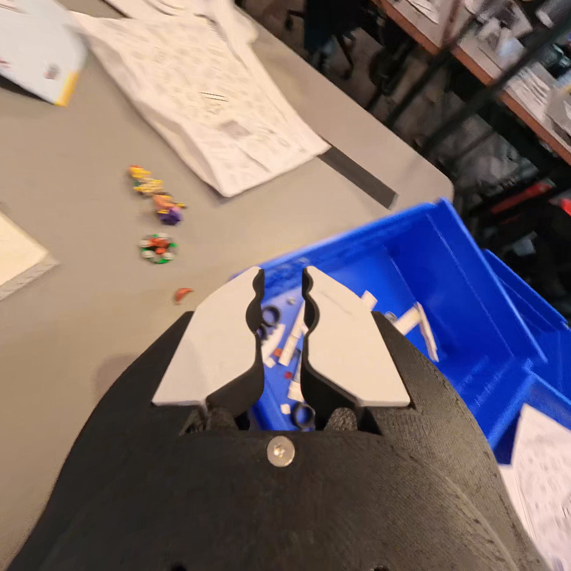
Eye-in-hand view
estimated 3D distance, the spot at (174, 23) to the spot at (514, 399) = 603 millimeters.
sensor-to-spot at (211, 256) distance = 267 millimeters.
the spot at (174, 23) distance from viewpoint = 326 millimeters.
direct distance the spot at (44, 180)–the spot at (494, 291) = 487 millimeters.
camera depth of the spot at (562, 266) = 1305 millimeters.
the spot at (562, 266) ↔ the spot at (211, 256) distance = 1903 millimeters.
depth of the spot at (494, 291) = 278 millimeters.
